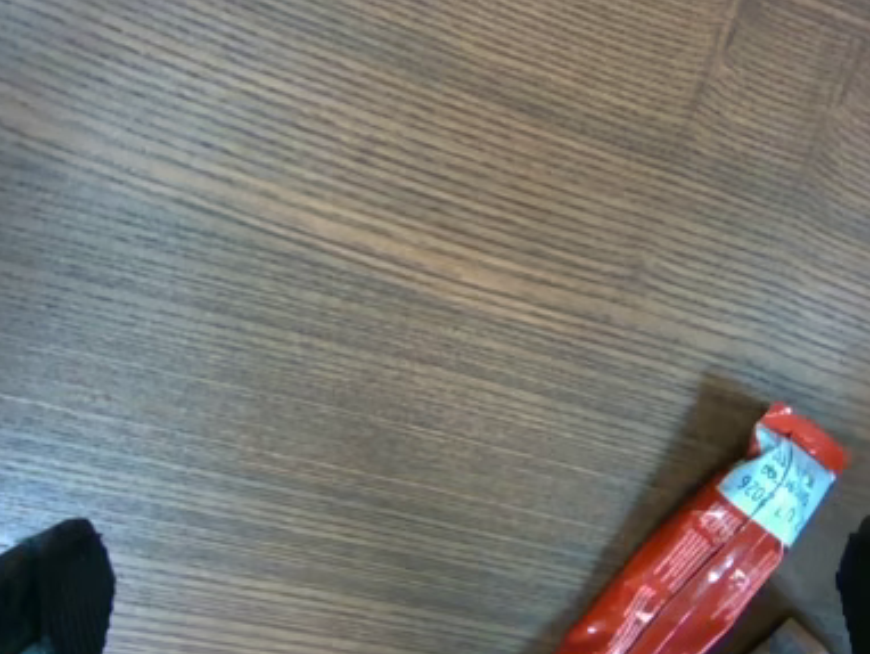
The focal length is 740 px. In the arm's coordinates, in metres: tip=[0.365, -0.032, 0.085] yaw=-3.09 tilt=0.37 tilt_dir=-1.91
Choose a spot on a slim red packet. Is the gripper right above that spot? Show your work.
Slim red packet: at (663, 614)
Where the gripper would land: (422, 382)
Error right in the image ≈ 0.064 m
Error up in the image ≈ -0.061 m
Image right, in the arm's axes = (cos(yaw), sin(yaw)) = (cos(-3.09), sin(-3.09)) = (-0.999, -0.052)
Image up, in the arm's axes = (-sin(yaw), cos(yaw)) = (0.052, -0.999)
Move = error right × image right + error up × image up = 0.064 × (-0.999, -0.052) + (-0.061) × (0.052, -0.999) = (-0.067, 0.058) m
New position = tip + move = (0.365, -0.032) + (-0.067, 0.058) = (0.298, 0.026) m
Distance to move = √((-0.067)² + 0.058²) = 0.089 m
Lined up (within 0.02 m)? 0.089 ≥ 0.02, so no
